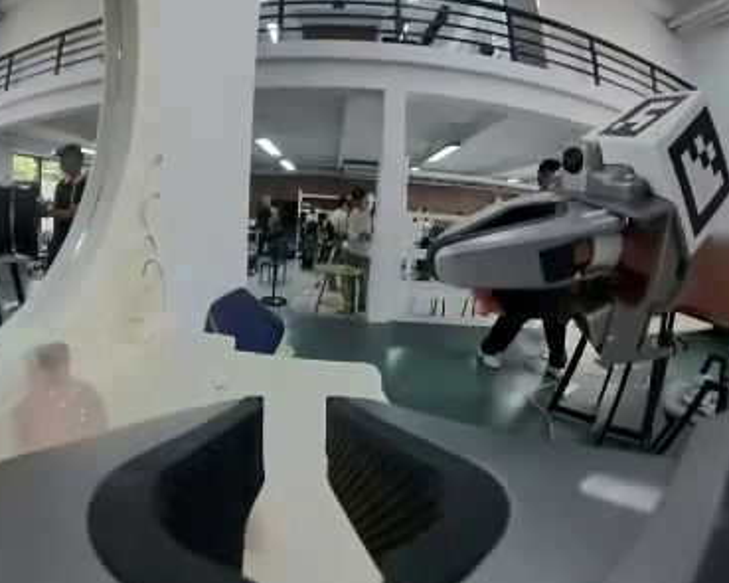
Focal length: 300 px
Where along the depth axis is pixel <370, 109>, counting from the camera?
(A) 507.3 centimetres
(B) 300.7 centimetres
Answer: (B)
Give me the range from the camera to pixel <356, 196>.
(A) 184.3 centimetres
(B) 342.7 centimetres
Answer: (B)
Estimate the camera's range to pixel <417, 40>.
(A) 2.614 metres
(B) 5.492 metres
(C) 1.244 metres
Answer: (A)
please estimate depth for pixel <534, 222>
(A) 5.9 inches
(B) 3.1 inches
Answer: (A)
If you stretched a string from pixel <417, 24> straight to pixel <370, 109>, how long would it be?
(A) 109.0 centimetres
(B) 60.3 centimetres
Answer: (A)
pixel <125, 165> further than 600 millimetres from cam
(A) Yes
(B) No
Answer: (B)
